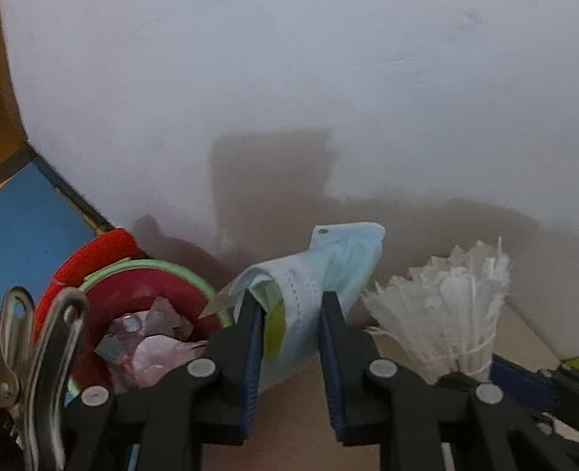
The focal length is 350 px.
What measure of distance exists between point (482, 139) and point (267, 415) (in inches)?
21.55

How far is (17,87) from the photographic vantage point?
565 mm

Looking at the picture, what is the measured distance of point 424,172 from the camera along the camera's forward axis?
286 mm

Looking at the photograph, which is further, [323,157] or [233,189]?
[233,189]

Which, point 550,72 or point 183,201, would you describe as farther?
point 183,201

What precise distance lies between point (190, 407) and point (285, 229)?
15.27 inches

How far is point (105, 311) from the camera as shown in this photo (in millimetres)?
540

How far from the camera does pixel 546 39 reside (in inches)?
6.02

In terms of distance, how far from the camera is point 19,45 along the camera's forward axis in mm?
439

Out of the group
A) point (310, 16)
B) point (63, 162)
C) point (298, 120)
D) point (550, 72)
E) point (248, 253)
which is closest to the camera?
point (550, 72)

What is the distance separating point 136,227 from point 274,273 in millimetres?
700

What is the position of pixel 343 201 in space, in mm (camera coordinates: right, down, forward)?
(57, -36, 363)

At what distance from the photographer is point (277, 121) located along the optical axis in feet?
1.06

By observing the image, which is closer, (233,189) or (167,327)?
(233,189)

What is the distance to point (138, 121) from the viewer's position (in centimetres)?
43.4

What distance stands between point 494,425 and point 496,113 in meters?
0.23

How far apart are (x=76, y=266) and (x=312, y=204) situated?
33.9 centimetres

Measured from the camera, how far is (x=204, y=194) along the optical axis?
48.8 centimetres

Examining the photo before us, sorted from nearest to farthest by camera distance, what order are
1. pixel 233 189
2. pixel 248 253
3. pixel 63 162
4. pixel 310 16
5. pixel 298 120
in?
pixel 310 16 < pixel 298 120 < pixel 233 189 < pixel 248 253 < pixel 63 162

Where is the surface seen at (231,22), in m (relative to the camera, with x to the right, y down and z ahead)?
(-0.051, -0.183, 0.259)

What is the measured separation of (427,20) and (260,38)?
5.53 inches

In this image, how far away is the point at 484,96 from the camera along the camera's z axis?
0.21 m

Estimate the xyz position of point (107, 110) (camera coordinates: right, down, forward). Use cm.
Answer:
(-27.5, -18.4, 45.1)
